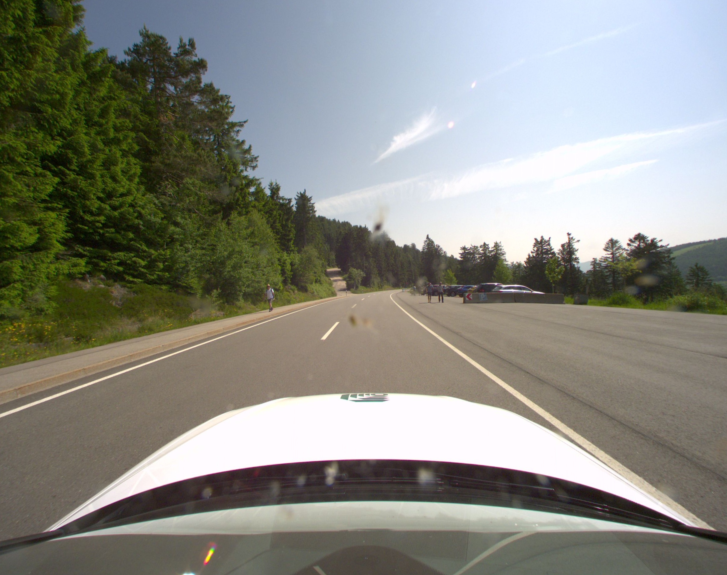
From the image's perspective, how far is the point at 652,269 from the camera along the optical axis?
69933 millimetres

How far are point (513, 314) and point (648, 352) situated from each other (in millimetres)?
8051

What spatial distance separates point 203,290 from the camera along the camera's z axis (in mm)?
18052

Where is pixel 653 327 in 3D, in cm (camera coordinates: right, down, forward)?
(933, 126, 949)

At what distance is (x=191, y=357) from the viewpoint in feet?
21.4

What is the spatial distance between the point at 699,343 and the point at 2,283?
18.8 metres

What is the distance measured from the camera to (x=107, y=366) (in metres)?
5.73

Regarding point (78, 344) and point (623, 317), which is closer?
point (78, 344)

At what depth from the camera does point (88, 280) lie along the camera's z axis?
1230cm

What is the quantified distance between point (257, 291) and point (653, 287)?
294 feet

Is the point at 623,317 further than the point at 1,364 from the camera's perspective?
Yes

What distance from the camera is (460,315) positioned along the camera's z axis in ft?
46.7

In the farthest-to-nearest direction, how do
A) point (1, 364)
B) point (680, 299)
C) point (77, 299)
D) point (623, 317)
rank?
point (680, 299) > point (623, 317) > point (77, 299) > point (1, 364)

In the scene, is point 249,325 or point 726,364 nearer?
point 726,364

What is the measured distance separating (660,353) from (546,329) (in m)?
3.41

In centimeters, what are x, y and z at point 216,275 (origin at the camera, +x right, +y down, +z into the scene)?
(-1131, -88, 2204)

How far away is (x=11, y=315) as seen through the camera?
26.0ft

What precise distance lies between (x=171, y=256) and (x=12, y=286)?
7.34m

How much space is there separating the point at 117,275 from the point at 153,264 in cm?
154

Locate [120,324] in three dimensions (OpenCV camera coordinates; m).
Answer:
(-9.07, 1.34, 10.74)

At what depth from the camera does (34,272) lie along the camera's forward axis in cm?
1007

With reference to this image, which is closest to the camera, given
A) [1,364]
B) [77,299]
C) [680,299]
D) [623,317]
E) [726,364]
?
[726,364]

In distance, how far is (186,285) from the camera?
1556 centimetres
